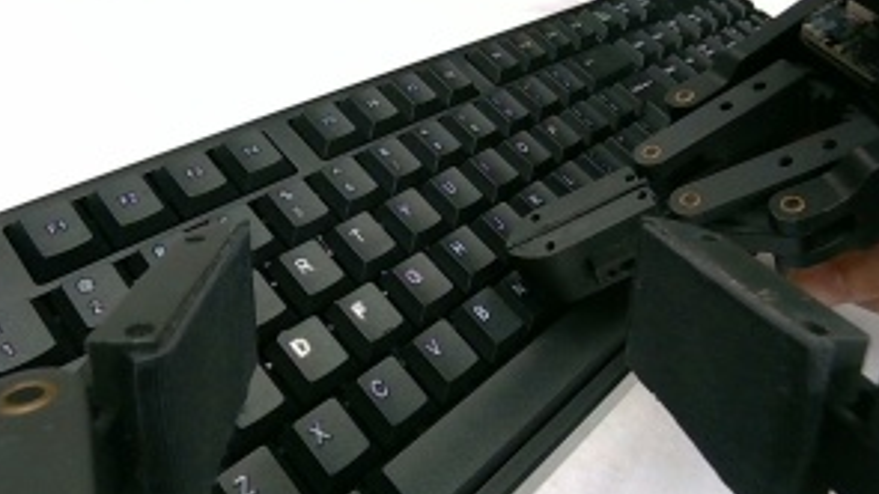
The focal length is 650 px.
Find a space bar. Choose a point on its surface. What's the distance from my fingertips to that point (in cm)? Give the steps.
Where the fingertips would meet: at (448, 260), depth: about 11.4 cm
Space bar: at (442, 465), depth: about 14.7 cm
Ahead = object depth - fingertip depth = 14.7 - 11.4 = 3.3 cm
Right of the fingertips: about 0.2 cm
Down from the fingertips: about 4.9 cm
Distance = sqrt(ahead^2 + right^2 + down^2) = sqrt(3.3^2 + 0.2^2 + 4.9^2) = 5.9 cm
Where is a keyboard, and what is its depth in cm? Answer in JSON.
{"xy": [430, 373], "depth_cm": 16.1}
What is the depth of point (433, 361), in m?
0.16
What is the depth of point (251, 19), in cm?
26.8
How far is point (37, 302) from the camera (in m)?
0.15
